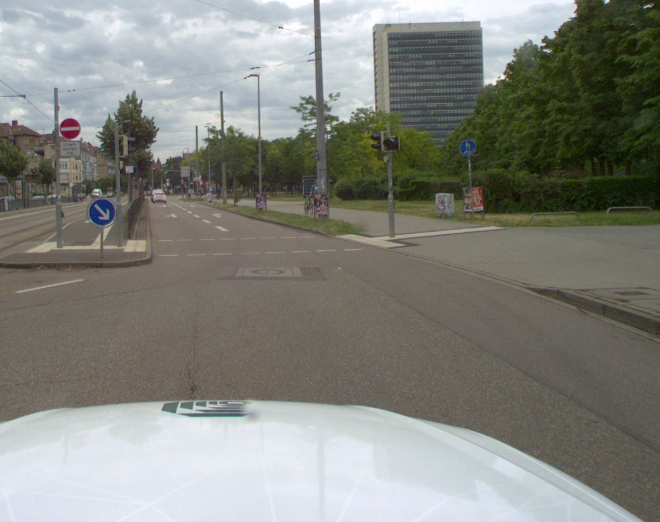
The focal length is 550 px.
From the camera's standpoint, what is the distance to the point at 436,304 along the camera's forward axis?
7947mm

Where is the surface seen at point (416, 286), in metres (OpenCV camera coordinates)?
(1.25, 0.35, 9.39)

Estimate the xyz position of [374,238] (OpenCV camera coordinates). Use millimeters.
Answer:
(1139, -706, 17265)

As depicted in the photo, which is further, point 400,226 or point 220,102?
point 220,102

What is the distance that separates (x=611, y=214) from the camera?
2331 centimetres

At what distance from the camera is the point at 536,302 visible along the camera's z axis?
833 cm

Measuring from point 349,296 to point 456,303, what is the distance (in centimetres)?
142

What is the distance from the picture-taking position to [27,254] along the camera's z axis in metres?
11.6

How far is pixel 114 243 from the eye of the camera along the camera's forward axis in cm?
1545

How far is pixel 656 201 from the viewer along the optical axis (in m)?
26.1

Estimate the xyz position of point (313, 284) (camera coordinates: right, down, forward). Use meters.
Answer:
(-0.36, 0.37, 9.41)

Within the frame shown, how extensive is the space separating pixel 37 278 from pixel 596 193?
23.6 meters

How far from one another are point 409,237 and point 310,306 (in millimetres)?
9682

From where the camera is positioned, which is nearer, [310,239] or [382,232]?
[310,239]

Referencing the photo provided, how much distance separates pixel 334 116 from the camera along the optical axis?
145 ft

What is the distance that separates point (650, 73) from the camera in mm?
24101

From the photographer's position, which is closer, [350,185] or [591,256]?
[591,256]

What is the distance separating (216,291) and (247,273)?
1897 mm

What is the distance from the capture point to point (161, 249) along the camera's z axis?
47.6 feet

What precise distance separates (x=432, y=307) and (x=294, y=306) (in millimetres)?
1782

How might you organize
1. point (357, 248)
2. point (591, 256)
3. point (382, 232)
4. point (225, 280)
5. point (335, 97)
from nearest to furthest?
point (225, 280) → point (591, 256) → point (357, 248) → point (382, 232) → point (335, 97)

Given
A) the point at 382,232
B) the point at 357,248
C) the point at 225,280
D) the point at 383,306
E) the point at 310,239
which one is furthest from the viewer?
the point at 382,232

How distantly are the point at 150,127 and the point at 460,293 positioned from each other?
22248 mm
